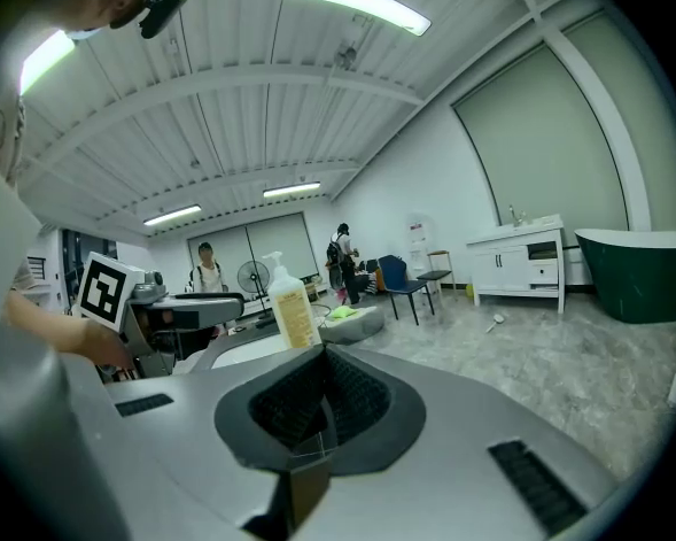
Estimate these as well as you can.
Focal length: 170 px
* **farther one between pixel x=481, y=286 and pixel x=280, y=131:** pixel x=280, y=131
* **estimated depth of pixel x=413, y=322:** 2.01 metres
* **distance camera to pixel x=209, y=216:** 3.70 metres
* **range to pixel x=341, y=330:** 1.85 metres
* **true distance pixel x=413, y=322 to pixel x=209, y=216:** 5.01 metres
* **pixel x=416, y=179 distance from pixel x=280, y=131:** 2.25 metres
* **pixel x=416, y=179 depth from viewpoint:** 2.57 metres
